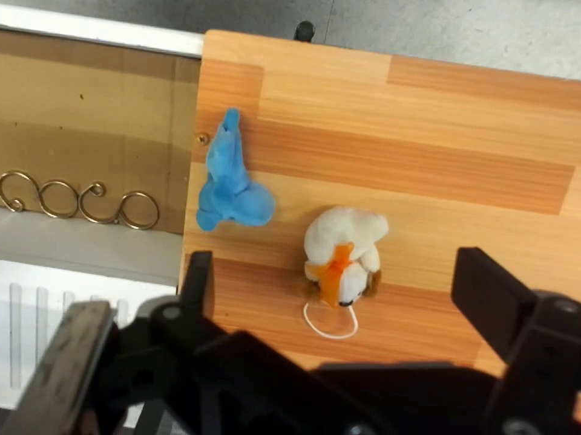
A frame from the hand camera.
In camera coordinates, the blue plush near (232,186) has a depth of 260 mm.
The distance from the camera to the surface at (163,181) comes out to 392 mm.
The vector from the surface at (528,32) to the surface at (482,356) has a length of 630 mm.
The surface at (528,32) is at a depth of 749 mm.
